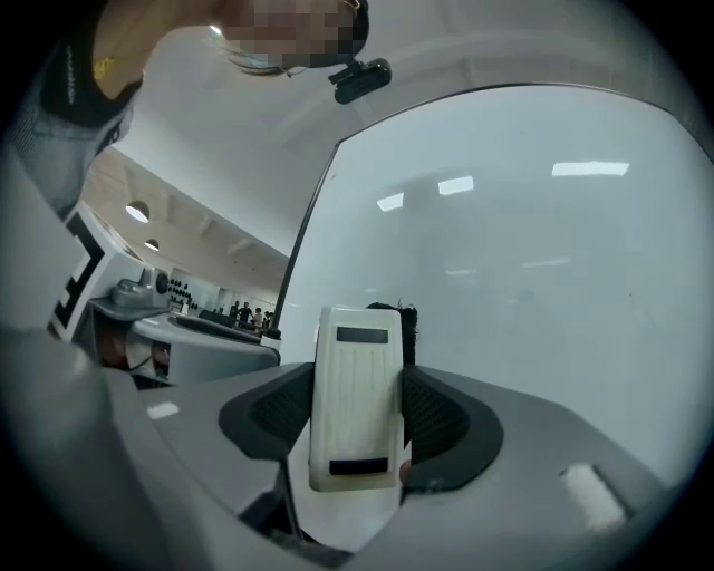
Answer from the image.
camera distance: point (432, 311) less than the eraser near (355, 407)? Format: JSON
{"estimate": false}

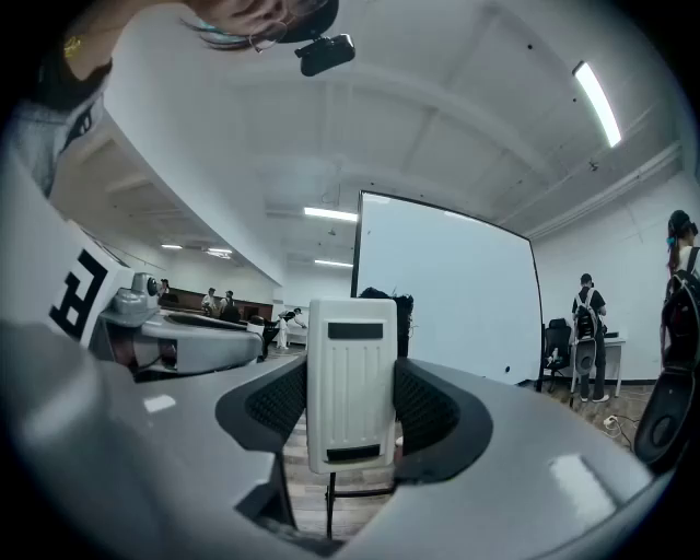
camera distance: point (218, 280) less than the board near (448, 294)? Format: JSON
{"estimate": false}

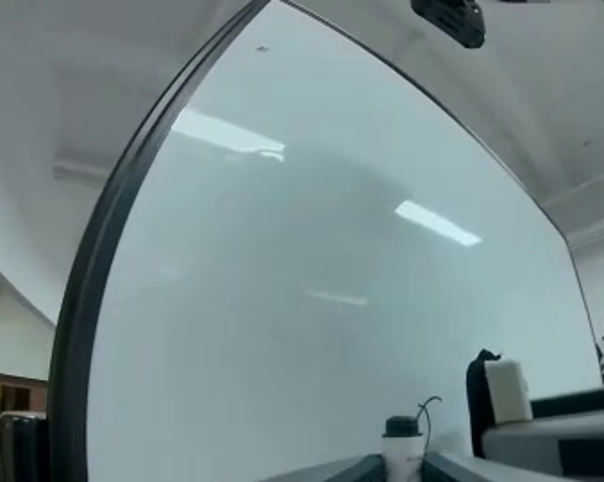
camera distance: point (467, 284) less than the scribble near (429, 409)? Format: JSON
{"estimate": false}

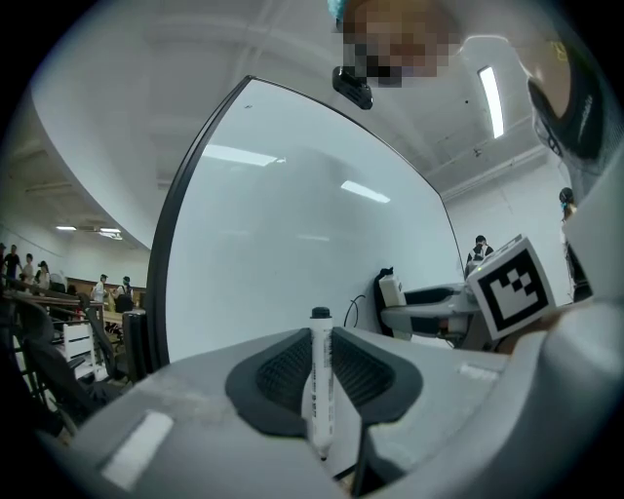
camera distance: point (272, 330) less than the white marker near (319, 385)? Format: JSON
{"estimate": false}

